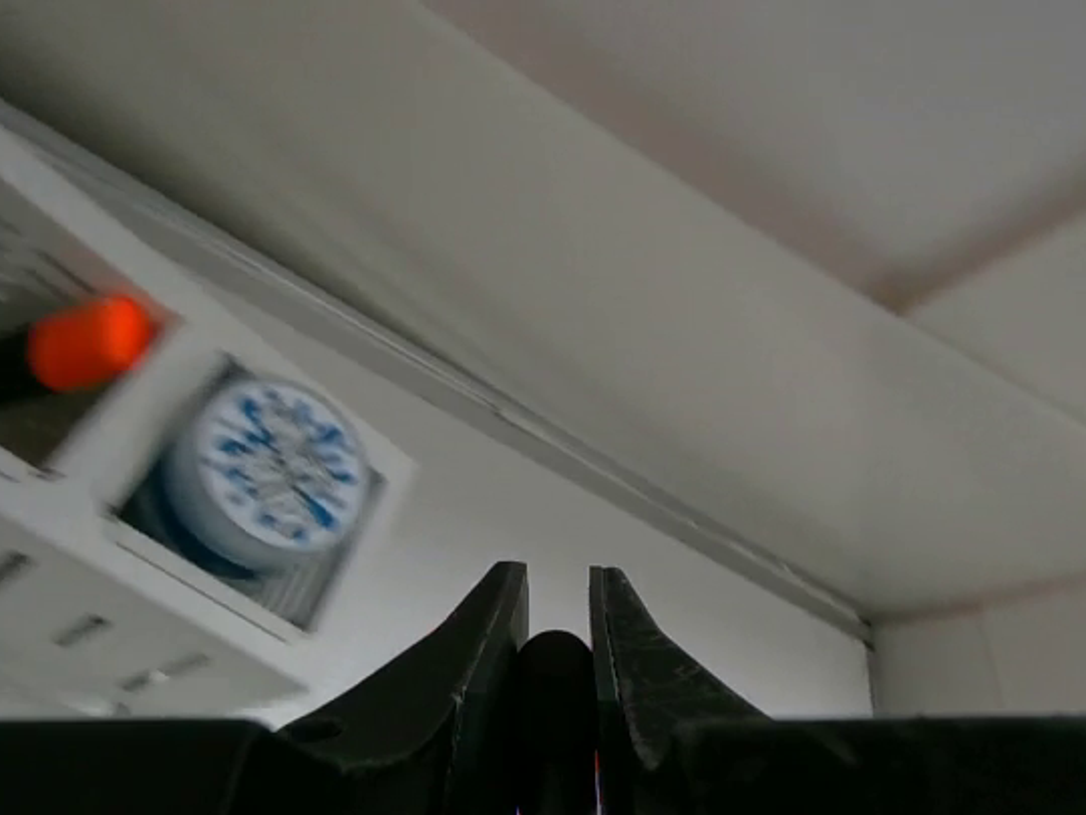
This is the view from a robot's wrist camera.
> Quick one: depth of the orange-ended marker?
Approximately 259mm
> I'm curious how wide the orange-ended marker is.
Approximately 27mm
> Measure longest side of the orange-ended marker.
Approximately 45mm
